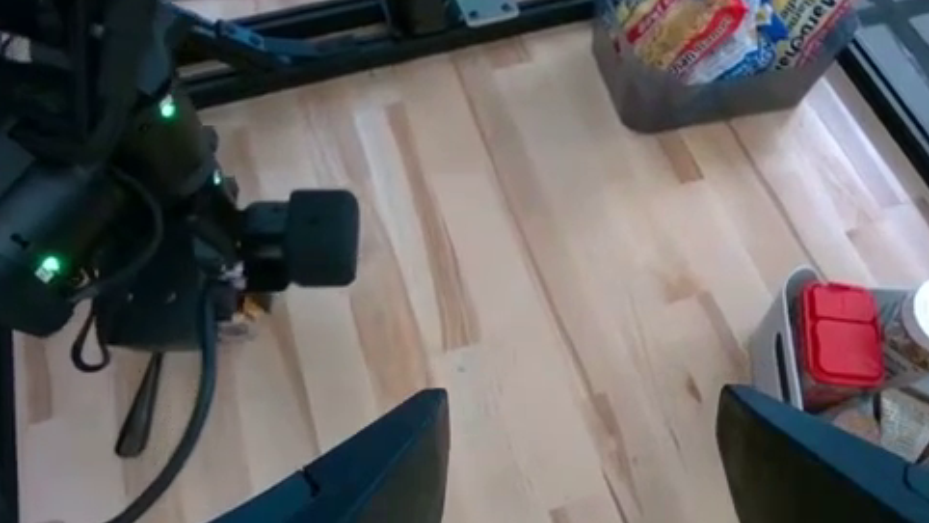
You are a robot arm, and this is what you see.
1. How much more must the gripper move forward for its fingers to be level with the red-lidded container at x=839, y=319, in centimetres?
approximately 26.5 cm
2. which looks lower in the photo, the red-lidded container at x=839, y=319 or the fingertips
the fingertips
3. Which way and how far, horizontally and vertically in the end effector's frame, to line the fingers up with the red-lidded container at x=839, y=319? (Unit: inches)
right: 6.9 in / down: 3.3 in
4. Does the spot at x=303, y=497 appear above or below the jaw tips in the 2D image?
below
